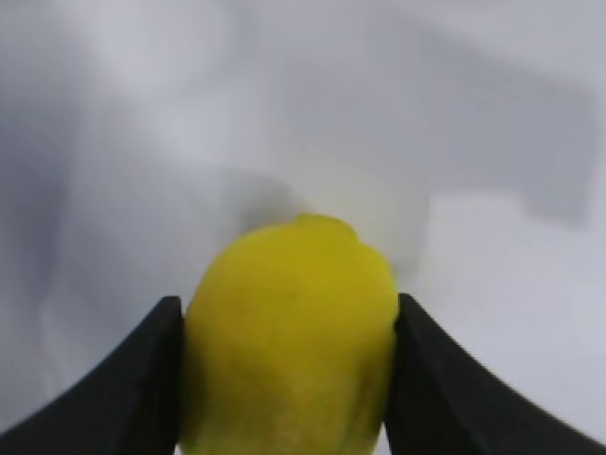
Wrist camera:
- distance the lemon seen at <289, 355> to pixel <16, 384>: 13 centimetres
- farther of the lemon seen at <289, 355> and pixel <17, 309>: pixel <17, 309>
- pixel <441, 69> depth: 11 centimetres
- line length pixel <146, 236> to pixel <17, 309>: 6 centimetres
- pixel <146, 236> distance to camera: 15 centimetres
